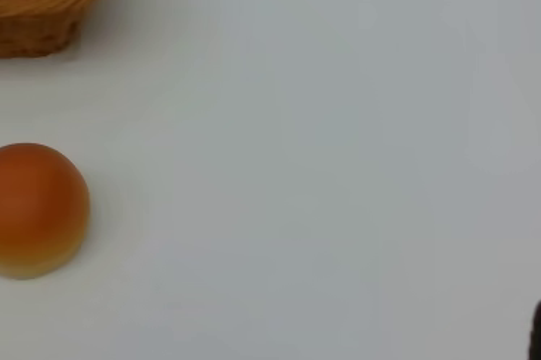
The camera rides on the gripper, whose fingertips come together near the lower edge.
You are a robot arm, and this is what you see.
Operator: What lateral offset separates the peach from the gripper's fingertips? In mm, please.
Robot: 67 mm left
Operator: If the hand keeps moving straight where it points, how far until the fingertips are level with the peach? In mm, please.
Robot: 268 mm
